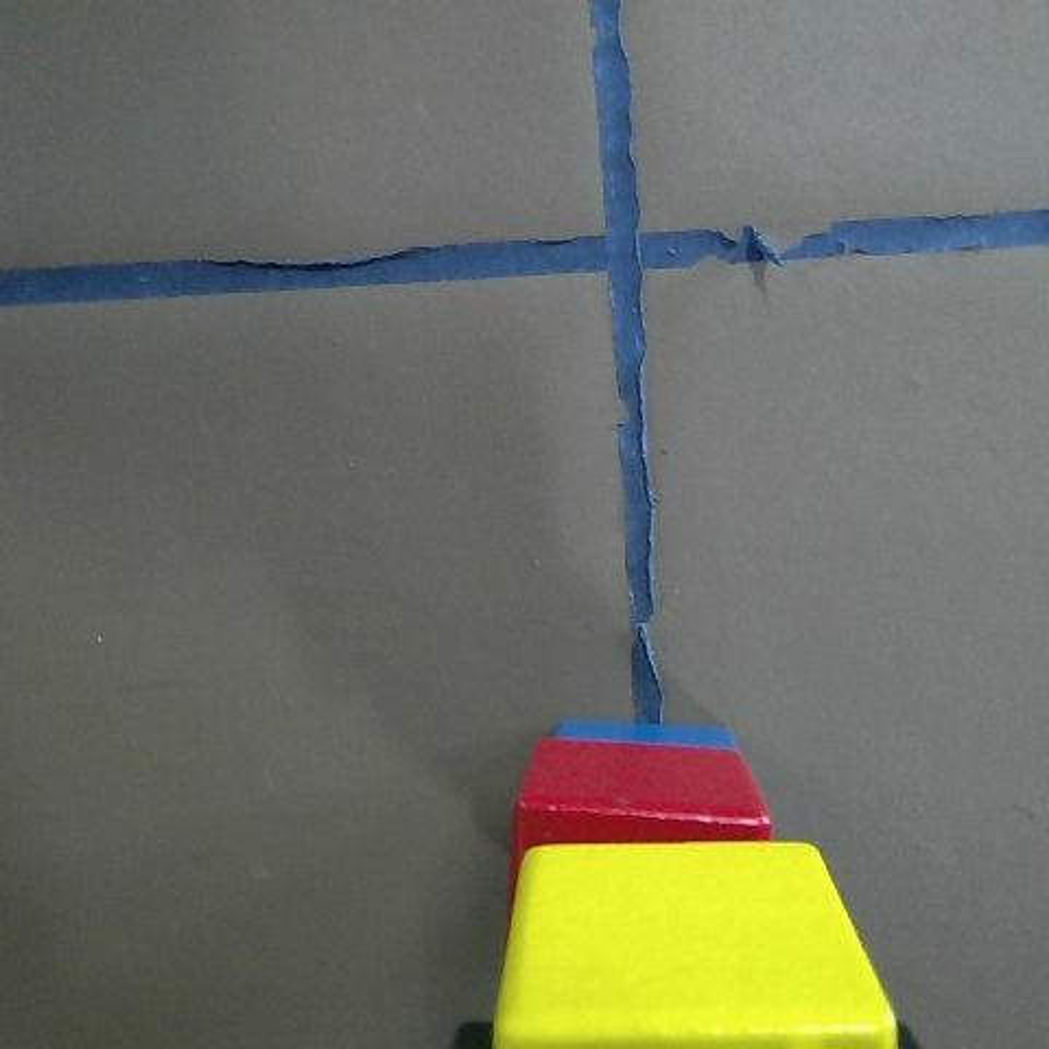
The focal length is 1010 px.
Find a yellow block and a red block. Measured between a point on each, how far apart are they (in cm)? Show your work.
Yellow block: pixel (706, 945), depth ≈ 15.4 cm
Red block: pixel (591, 792), depth ≈ 20.2 cm
Gap across the image ≈ 2.2 cm
Depth gap = 20.2 - 15.4 = 4.8 cm
Total distance = sqrt(gap across the image^2 + depth gap^2) = sqrt(2.2^2 + 4.8^2) = 5.3 cm
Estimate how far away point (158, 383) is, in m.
0.286
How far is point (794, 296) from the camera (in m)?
0.285
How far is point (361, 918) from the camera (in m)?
0.293
